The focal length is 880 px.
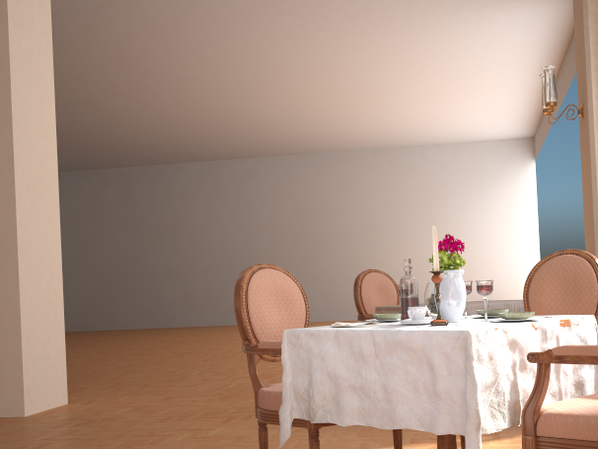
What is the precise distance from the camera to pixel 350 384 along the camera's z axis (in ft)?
9.11

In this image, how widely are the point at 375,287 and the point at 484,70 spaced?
26.5ft

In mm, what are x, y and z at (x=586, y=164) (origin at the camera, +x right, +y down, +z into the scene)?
(1974, -412, 5978)

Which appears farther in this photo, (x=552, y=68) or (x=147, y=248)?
(x=147, y=248)

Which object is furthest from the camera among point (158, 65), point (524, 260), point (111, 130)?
point (524, 260)

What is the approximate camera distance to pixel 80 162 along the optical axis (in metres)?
20.8

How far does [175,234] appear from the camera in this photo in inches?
846

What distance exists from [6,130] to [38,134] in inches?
15.1

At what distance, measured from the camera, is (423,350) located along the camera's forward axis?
257 cm

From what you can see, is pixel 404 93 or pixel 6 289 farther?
pixel 404 93

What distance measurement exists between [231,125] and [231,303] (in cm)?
557

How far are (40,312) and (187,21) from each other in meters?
4.98

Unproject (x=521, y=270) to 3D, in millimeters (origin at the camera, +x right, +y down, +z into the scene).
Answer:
(5064, 1054, 19739)

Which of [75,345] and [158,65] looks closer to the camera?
[158,65]

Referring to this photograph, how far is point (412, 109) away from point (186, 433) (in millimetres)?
11871

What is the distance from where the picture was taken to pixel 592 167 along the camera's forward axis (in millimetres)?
5752

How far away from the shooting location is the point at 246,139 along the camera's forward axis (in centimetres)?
1863

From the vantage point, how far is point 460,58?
41.5 feet

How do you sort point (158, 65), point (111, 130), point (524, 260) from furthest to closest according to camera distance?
point (524, 260), point (111, 130), point (158, 65)

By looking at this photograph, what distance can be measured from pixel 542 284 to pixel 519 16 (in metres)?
7.75

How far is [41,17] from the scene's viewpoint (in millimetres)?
6898

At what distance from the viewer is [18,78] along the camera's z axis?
6.47m

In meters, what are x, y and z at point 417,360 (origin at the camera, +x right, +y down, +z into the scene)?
(0.36, 0.41, 2.60)
